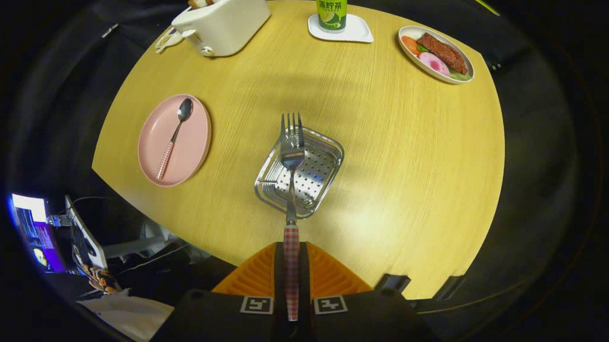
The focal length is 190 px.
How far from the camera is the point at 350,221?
287mm

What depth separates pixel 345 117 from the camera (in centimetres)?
31.1

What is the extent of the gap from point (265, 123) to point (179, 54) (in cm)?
41.9

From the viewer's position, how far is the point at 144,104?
14.42 inches

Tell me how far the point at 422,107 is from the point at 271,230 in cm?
37.3

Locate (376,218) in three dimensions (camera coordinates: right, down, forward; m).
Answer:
(0.113, 0.086, 0.283)

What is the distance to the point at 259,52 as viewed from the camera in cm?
34.7

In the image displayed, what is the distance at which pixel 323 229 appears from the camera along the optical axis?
0.289m

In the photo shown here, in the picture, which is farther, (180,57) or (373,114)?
(180,57)

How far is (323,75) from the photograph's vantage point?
324mm

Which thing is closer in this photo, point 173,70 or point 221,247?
point 221,247

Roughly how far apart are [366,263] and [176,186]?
1.285 feet

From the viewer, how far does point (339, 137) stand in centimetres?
30.6

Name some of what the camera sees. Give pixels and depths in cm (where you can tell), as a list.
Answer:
- green bottle [330,1]
- fork [291,186]
- white coaster [357,31]: 31.6 cm
- pink plate [194,143]: 33.0 cm
- white toaster [223,23]
- wire cutlery holder [319,183]

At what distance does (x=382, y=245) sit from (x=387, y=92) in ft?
1.003

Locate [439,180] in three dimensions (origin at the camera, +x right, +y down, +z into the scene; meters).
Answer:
(0.237, 0.020, 0.281)

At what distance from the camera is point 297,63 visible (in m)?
0.333

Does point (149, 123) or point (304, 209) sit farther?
point (149, 123)
